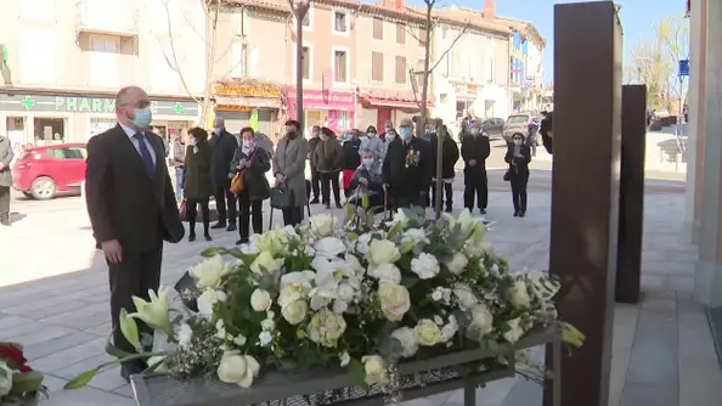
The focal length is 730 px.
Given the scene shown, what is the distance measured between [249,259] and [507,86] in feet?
181

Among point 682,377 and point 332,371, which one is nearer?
point 332,371

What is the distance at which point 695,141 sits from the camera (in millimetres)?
9853

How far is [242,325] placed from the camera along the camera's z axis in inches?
81.4

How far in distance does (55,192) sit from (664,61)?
45345mm

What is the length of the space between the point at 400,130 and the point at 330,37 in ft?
99.2

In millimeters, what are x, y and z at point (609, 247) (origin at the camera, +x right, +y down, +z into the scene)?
(1045, 187, 3064)

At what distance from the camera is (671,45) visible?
50.4 meters

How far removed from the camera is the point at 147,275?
4638 millimetres

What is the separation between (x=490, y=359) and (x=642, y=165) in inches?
180

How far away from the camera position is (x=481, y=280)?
234 cm

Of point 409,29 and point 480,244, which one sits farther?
point 409,29

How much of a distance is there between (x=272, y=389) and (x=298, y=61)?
1292 cm

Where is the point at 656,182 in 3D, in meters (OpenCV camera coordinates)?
(8.25, -0.56, 20.32)

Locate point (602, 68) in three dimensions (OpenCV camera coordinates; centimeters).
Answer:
(99, -55, 298)

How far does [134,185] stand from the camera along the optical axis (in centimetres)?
446

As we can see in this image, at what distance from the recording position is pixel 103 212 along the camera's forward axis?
14.2 ft

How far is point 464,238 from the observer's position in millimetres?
2376

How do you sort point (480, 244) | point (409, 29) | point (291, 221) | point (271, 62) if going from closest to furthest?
point (480, 244), point (291, 221), point (271, 62), point (409, 29)

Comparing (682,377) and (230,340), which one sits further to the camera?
(682,377)

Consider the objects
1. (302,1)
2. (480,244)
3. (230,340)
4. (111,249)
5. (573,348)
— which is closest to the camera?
(230,340)

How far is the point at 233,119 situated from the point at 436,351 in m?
34.8

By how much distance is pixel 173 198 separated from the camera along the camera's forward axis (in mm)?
4779
